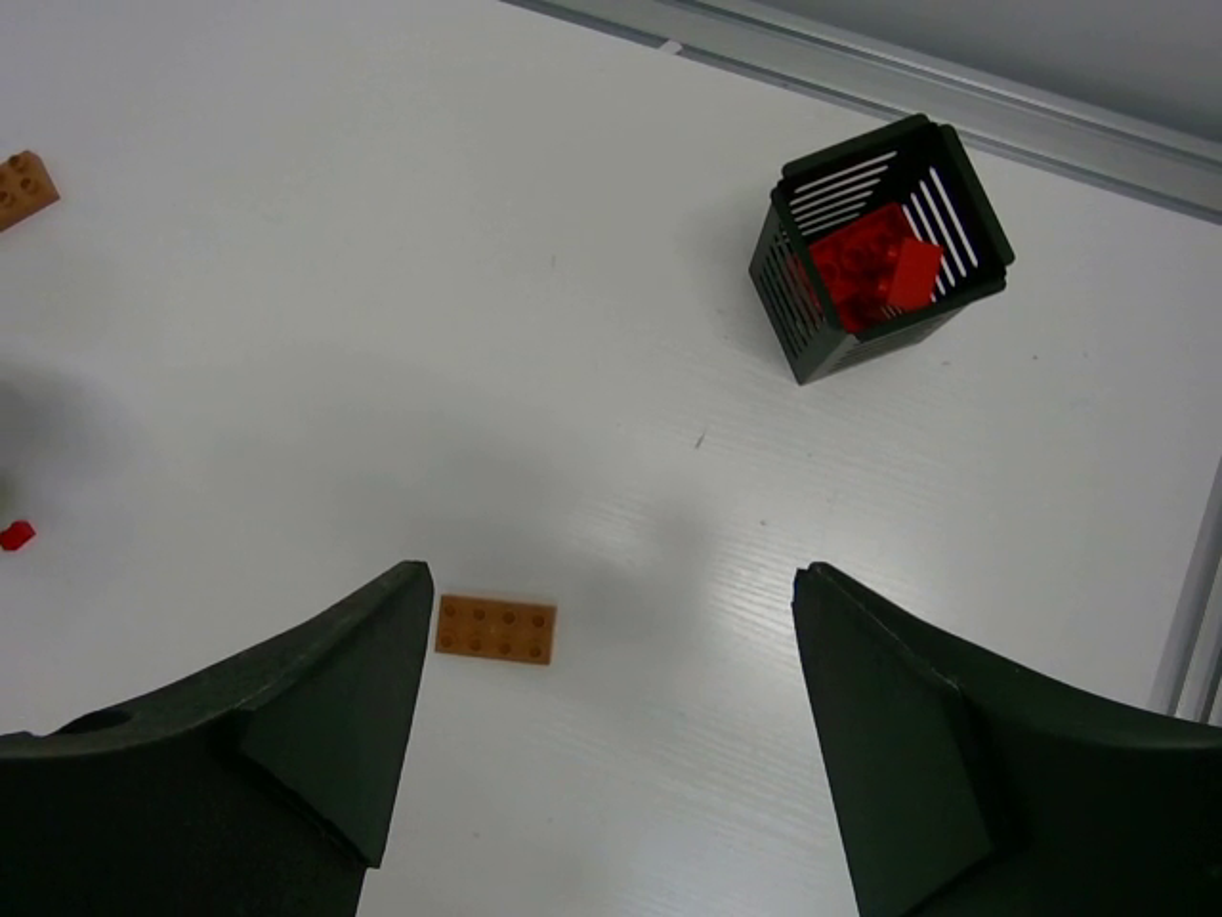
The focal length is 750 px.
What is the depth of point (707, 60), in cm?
46.1
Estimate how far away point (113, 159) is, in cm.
45.5
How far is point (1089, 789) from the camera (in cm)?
5.7
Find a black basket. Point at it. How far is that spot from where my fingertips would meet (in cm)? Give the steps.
Where the fingertips would meet: at (611, 577), depth ≈ 14.9 cm
Black basket: at (909, 163), depth ≈ 35.0 cm
Forward = object depth - fingertip depth = 35.0 - 14.9 = 20.1 cm
Right of the fingertips ≈ 13.6 cm
Down from the fingertips ≈ -16.4 cm
Distance = √(forward² + right² + down²) = √(20.1² + 13.6² + (-16.4)²) = 29.3 cm
